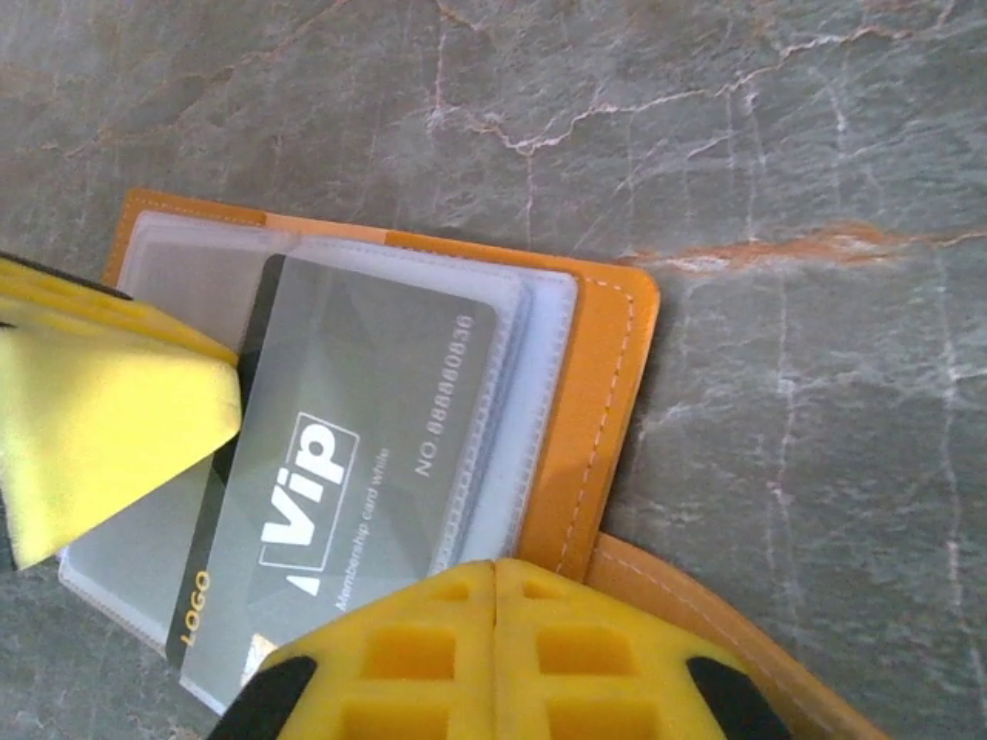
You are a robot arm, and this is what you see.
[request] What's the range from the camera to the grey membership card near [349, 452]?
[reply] 106 millimetres.
